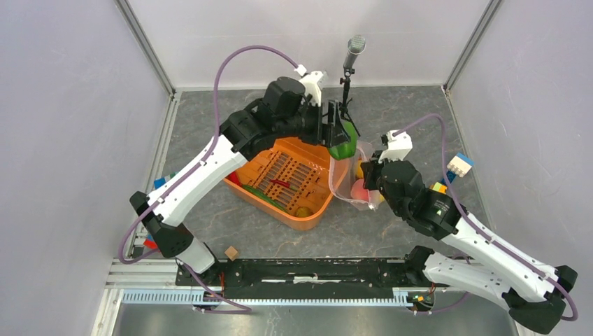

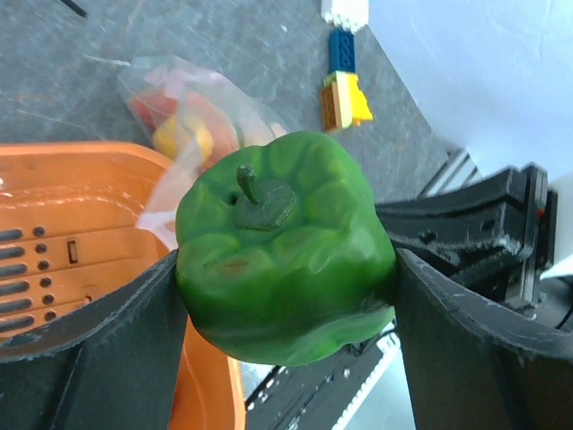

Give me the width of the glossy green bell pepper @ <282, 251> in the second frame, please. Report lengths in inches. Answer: 2.4 inches
